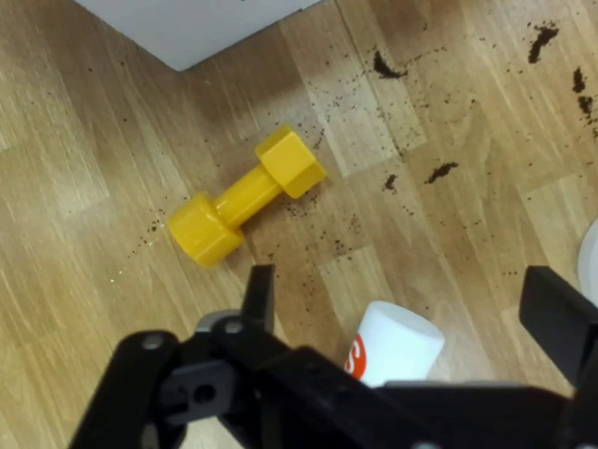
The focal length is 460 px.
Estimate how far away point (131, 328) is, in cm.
22.8
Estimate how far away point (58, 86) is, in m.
0.224
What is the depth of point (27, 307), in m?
0.233
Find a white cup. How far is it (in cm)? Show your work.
Location: (398, 342)
Opposite edges: (357, 332), (430, 368)
Apparent span = √((430 − 357)² + (368 − 332)²) = 81 px
Real span ≈ 3.3 cm
Distance from the camera = focal length × real span / apparent span = 460 × 3.3 / 81 = 18.7 cm
